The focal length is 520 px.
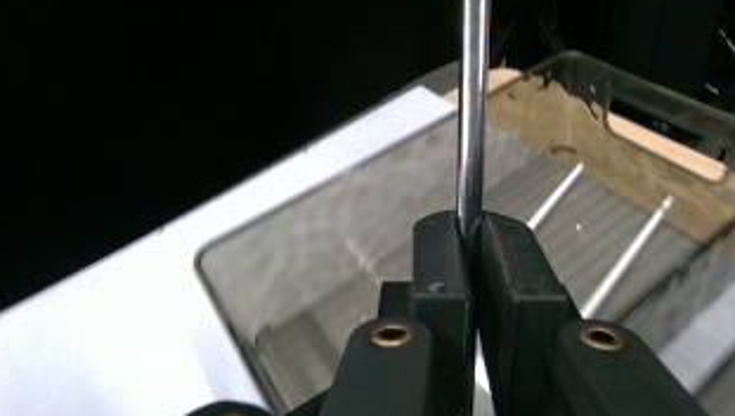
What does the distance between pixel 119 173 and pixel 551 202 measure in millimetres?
524

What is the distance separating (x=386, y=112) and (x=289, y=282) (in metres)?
0.20

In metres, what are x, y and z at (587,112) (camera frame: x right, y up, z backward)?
(0.148, 0.064, -0.333)

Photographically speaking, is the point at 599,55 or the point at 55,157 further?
the point at 599,55

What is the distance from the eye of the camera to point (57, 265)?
604 millimetres

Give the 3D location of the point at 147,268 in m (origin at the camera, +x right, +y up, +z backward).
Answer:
(-0.150, -0.042, -0.367)

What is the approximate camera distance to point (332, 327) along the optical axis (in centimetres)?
29.7

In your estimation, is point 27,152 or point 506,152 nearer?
point 506,152

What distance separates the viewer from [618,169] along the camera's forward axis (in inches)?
13.02

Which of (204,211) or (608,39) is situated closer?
(204,211)

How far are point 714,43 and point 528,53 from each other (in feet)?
1.46

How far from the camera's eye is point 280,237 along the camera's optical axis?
276 millimetres

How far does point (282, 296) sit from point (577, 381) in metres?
0.25

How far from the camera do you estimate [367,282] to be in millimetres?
314

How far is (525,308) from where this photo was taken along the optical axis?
0.07 meters

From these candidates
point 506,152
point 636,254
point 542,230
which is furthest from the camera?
point 506,152

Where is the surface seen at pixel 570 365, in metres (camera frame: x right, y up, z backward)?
(0.026, -0.020, -0.062)

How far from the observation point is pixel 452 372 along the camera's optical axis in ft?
0.24

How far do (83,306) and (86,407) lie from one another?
0.258 feet

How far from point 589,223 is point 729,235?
0.11 metres

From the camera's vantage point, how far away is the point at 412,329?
6.9 centimetres

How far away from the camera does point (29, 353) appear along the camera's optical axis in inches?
13.14

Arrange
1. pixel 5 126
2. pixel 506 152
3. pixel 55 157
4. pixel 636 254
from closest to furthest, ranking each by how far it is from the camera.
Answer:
pixel 636 254
pixel 506 152
pixel 5 126
pixel 55 157
